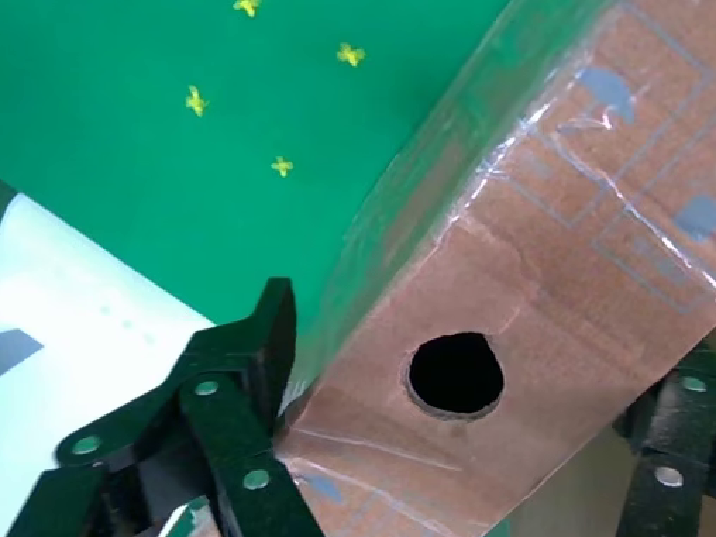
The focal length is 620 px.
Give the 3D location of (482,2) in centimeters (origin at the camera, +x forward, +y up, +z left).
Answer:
(30.0, 13.1, -6.2)

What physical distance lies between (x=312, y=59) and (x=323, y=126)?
3.6 centimetres

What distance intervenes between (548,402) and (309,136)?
26.4cm

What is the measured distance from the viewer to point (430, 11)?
308mm

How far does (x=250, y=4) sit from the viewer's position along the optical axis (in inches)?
13.05

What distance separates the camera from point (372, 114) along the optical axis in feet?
1.107

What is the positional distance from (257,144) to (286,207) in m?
0.041

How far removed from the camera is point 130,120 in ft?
1.242

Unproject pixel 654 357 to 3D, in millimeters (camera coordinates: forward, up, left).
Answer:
(109, -16, -55)

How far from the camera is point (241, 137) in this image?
36.4 cm

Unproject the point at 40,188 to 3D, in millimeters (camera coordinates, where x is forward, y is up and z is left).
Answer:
(416, 52, 206)

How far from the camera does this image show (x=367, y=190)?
0.359m

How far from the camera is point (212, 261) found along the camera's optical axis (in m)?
0.404

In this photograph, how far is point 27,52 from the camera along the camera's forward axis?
1.242ft

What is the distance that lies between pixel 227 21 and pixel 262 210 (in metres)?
0.107

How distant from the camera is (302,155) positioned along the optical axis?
358 mm

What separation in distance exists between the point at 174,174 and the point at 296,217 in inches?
3.18
